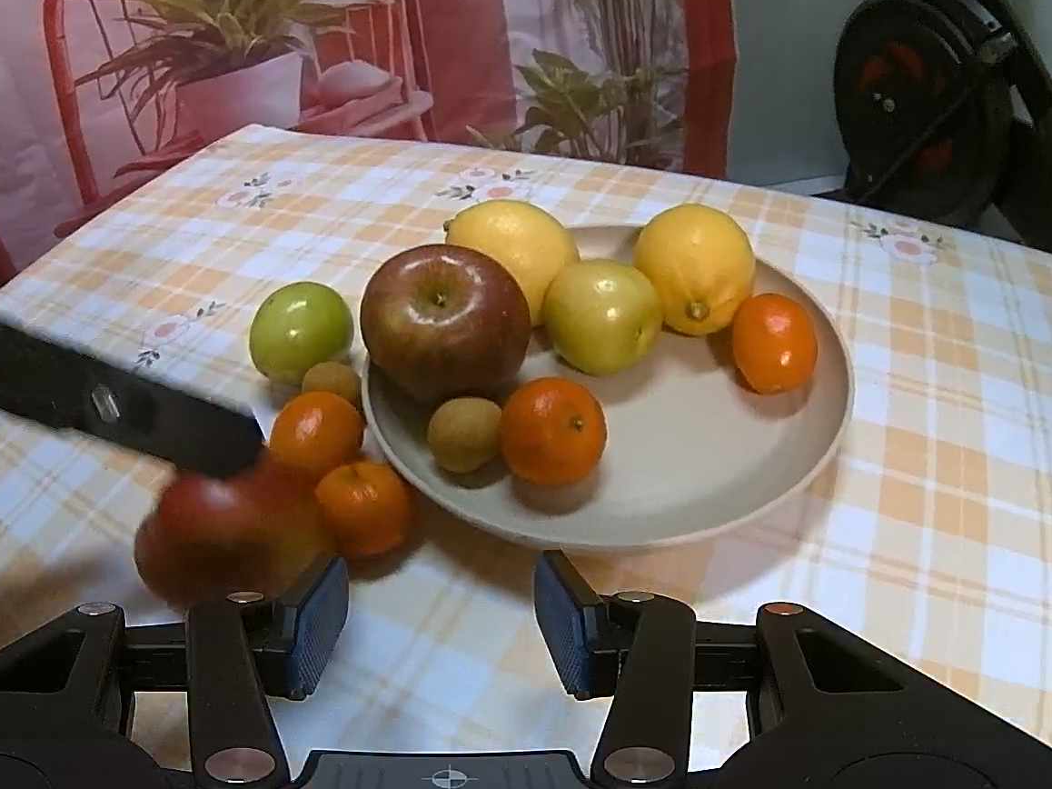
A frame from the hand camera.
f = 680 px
Operator: Which way should the orange-checked cloth at (1000, 464) be pushed to move it toward the nearest side edge of the photo, left or right?
Robot: Right
Operator: Suppose a robot must pull the green apple at (302, 332), not push it, so it lines up with the image centre. Which side of the green apple at (302, 332) should the gripper hold, left or right?
Robot: Right
